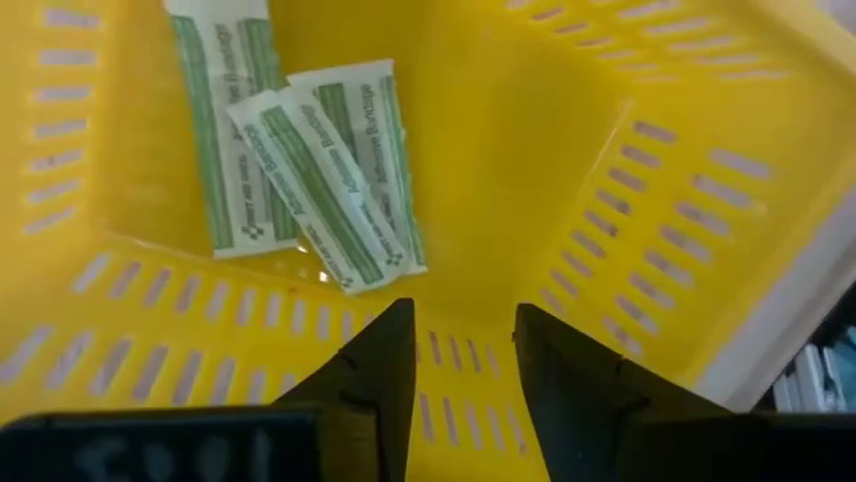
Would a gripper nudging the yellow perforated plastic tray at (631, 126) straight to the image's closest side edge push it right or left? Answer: Right
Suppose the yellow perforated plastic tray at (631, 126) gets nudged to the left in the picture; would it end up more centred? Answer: Yes
